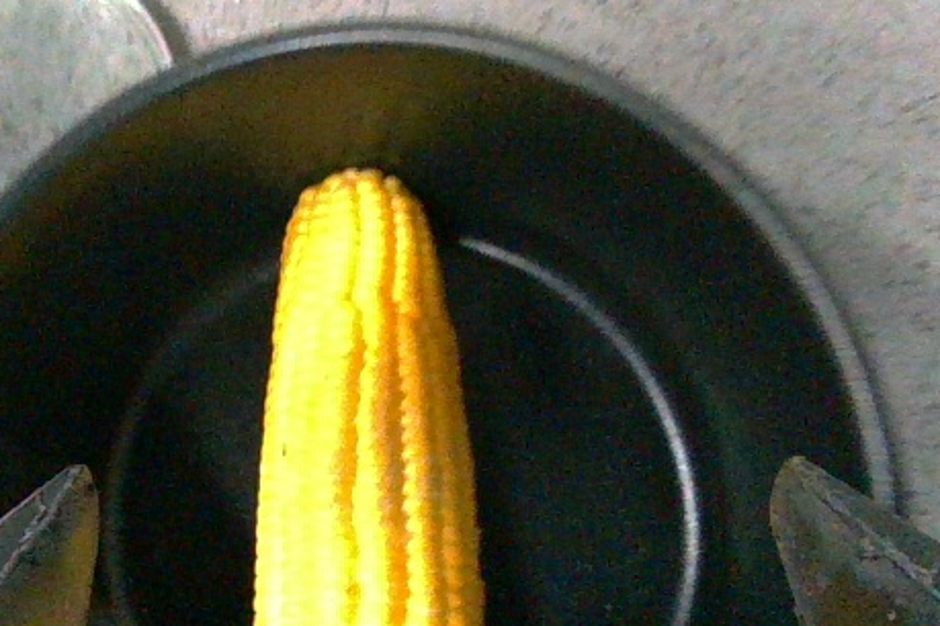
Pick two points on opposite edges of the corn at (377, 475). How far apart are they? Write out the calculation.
Physical span ≈ 4.6 cm
Edges: (259, 475), (474, 475)
Apparent span = 474 - 259 = 215 px
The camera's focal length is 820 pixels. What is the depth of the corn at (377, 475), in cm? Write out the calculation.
Depth = focal length · physical span / apparent span = 820 · 4.6 / 215 = 17.5 cm
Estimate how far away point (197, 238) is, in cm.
20.6
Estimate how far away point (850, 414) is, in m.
0.128
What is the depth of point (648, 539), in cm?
19.7
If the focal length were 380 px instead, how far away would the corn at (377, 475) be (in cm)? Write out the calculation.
Depth = focal length · physical span / apparent span = 380 · 4.6 / 215 = 8.1 cm
